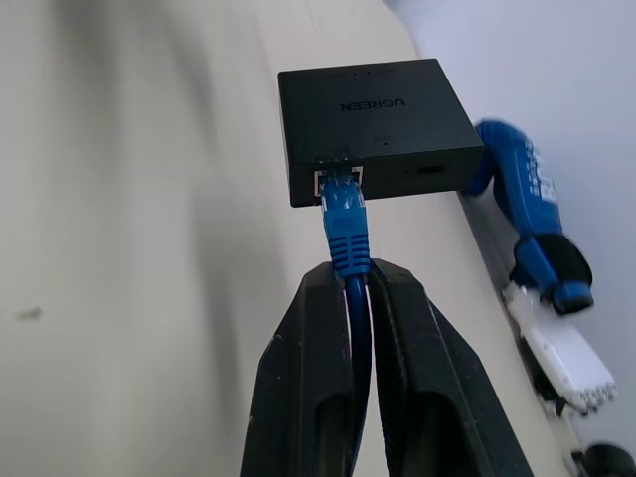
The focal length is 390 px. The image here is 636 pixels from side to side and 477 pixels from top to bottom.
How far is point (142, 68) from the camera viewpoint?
0.210m

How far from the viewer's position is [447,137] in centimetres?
10.6

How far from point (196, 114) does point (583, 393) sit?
44.1cm

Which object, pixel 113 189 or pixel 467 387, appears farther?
pixel 113 189

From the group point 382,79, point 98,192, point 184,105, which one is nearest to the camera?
point 382,79

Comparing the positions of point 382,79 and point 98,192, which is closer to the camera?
point 382,79

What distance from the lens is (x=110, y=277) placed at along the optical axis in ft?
0.495

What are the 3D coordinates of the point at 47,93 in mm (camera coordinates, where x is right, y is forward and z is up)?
(-111, 161, 60)

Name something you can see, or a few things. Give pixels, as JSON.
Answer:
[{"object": "blue Ethernet cable", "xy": [347, 231]}]

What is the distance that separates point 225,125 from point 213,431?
0.562 ft

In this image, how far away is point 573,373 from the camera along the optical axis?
399 mm

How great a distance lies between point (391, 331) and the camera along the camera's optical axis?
6.9cm

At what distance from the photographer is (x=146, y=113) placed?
19.8cm

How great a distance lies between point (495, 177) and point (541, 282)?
154mm

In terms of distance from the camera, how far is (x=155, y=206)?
180 mm

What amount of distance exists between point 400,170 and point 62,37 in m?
0.173

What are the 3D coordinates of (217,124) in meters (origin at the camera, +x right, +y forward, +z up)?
(-0.058, 0.238, 0.069)

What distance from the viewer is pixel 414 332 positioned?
67 mm
